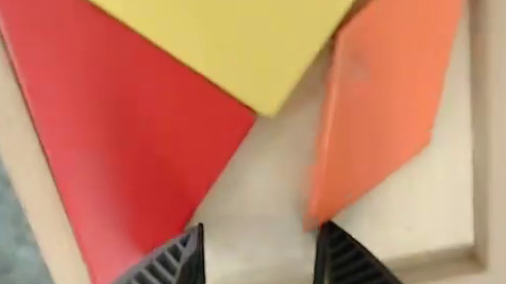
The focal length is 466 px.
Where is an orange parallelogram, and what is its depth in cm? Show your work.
Position in the image: (387, 89)
Endpoints: (331, 64), (443, 92)
Size in the image = √((443 - 331)² + (92 - 64)²) = 115 px
Real size ≈ 2.7 cm
Depth = focal length × real size / size in the image = 466 × 2.7 / 115 = 10.9 cm
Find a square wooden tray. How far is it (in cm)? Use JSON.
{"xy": [500, 141], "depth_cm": 10.9}
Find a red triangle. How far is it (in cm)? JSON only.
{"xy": [111, 131], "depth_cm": 10.2}
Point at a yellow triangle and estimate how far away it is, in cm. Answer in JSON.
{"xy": [214, 7], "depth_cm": 9.2}
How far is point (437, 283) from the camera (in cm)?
12.0
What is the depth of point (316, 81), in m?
0.11
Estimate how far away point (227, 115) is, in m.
0.10
